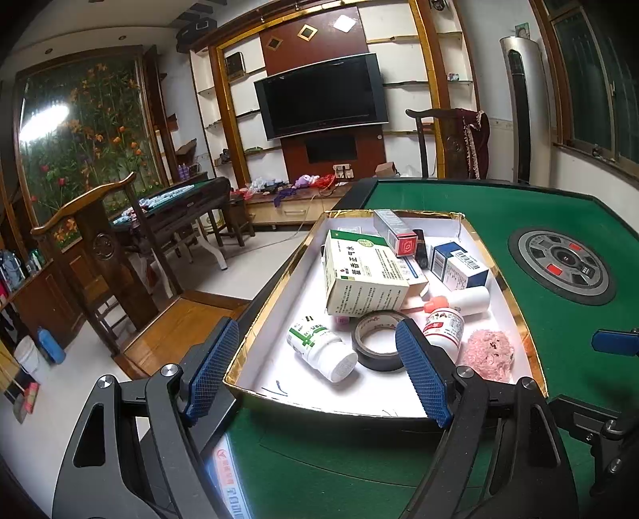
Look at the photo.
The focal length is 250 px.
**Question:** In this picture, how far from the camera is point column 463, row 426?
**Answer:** The depth is 4.7 centimetres.

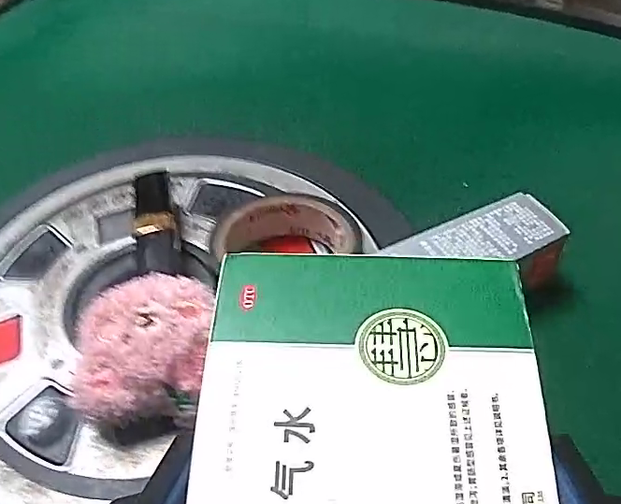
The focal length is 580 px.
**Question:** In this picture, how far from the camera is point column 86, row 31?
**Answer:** The depth is 45.7 centimetres.

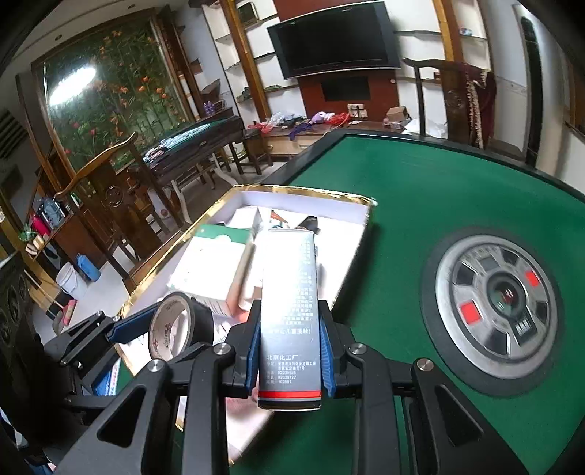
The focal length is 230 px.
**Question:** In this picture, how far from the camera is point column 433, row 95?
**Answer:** The depth is 133.7 centimetres.

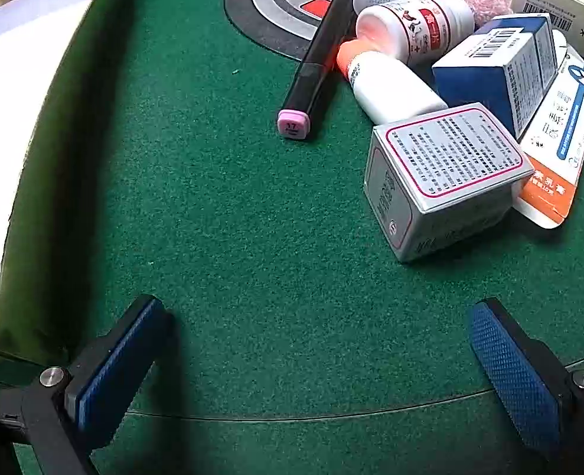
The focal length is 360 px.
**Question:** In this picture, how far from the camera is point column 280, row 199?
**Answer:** The depth is 14.5 centimetres.

